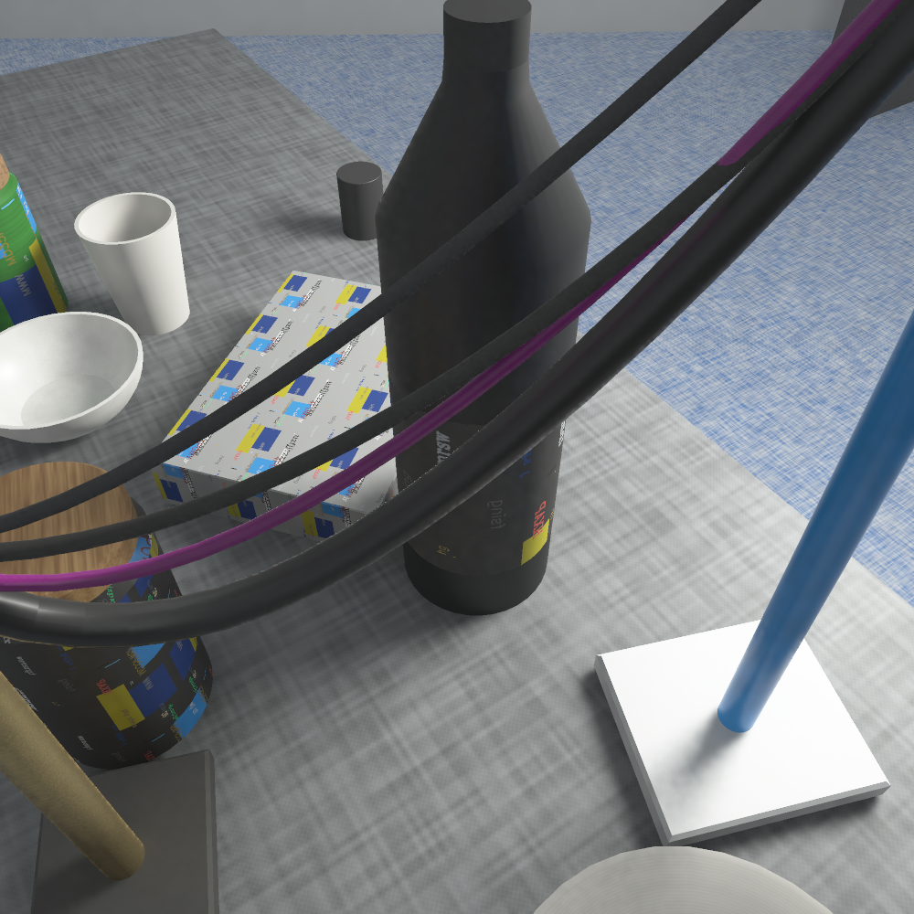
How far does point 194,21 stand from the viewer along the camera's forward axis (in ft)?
10.27

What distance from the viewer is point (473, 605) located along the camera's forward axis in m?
0.47

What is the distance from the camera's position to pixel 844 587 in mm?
491

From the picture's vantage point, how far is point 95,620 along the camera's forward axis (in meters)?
0.24

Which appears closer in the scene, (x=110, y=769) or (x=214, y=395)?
(x=110, y=769)

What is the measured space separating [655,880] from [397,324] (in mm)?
270

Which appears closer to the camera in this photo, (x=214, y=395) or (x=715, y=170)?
(x=715, y=170)

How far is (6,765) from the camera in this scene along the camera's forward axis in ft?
0.91

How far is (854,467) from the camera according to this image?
0.909 ft

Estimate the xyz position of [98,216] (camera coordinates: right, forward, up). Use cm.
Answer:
(-27.0, 62.3, 18.1)

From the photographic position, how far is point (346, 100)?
278.1 centimetres

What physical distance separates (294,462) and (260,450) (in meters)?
0.30

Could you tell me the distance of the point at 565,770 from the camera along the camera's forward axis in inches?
16.40

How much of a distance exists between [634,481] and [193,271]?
0.42m

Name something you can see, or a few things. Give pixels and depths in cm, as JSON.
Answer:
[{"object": "cup", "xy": [138, 262], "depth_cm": 59.8}, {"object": "bottle", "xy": [479, 299], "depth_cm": 31.6}]

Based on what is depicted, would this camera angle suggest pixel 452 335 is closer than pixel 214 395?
Yes

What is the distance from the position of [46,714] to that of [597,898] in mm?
258

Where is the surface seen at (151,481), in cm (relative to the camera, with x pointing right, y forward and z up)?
(-20.3, 55.0, -1.6)
